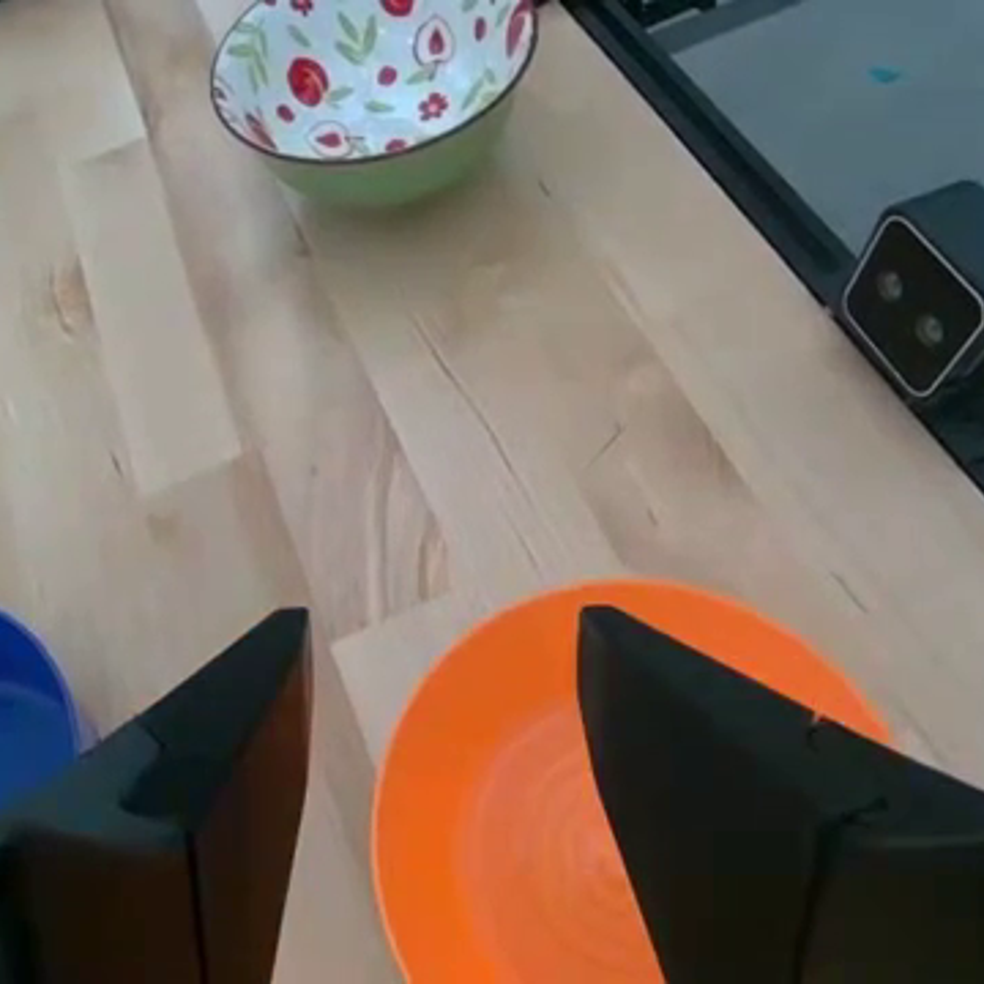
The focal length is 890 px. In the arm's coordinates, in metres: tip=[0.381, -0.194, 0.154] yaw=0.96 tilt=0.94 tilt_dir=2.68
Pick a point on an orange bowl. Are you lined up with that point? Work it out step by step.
Orange bowl: pixel (507, 903)
Where the gripper would land, going straight down: (522, 876)
Gap right in the image ≈ -0.004 m
Gap up in the image ≈ -0.006 m
Image right, in the arm's axes = (cos(yaw), sin(yaw)) = (cos(0.96), sin(0.96)) = (0.574, 0.819)
Image up, in the arm's axes = (-sin(yaw), cos(yaw)) = (-0.819, 0.574)
Move = gap right · image right + gap up · image up = -0.004 · (0.574, 0.819) + (-0.006) · (-0.819, 0.574) = (0.003, -0.007) m
Target = tip + move = (0.381, -0.194) + (0.003, -0.007) = (0.384, -0.201) m
Length of the move = √(0.003² + (-0.007)²) = 0.008 m
Lined up (within 0.02 m)? 0.008 < 0.02, so yes
